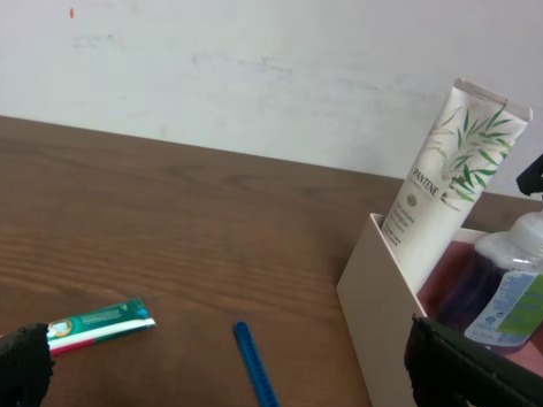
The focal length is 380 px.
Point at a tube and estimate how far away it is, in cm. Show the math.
Position in the image: (480, 124)
Edges: (393, 252), (496, 95)
Size in the image = sqrt((496 - 393)^2 + (252 - 95)^2) = 188 px
Actual size: about 12.5 cm
Depth = focal length * actual size / size in the image = 380 * 12.5 / 188 = 25.3 cm
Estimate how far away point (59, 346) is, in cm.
25.4
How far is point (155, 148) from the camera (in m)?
0.573
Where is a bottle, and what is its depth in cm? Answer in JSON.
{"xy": [524, 270], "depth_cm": 27.3}
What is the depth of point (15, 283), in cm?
30.8
